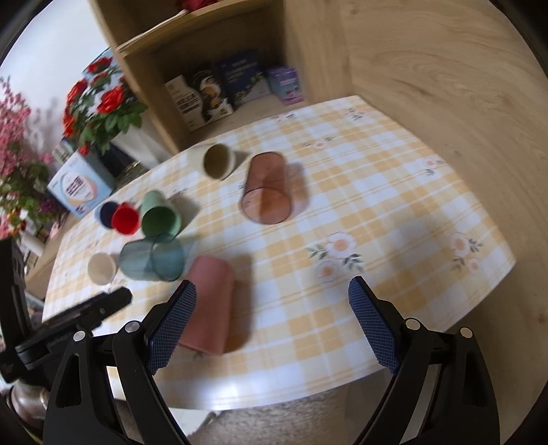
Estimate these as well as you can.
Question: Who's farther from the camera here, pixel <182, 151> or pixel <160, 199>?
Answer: pixel <182, 151>

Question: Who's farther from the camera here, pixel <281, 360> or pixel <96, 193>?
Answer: pixel <96, 193>

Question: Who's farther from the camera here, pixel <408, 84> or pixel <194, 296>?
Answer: pixel <408, 84>

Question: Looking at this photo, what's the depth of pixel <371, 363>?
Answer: roughly 0.162 m

